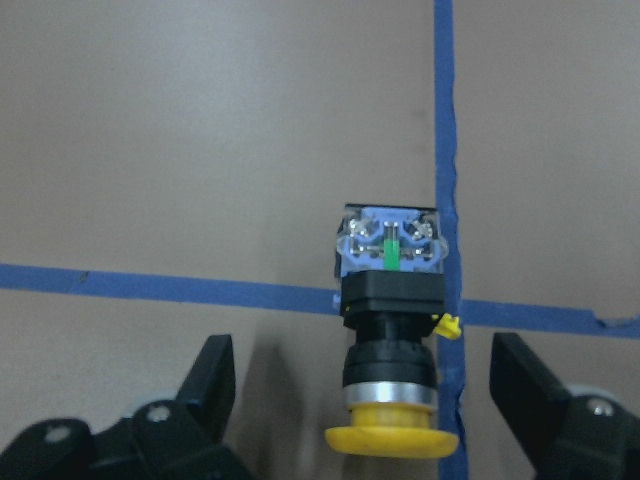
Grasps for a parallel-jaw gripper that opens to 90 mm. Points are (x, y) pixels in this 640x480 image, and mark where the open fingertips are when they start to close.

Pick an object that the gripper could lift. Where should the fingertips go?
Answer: [[305, 328], [483, 337]]

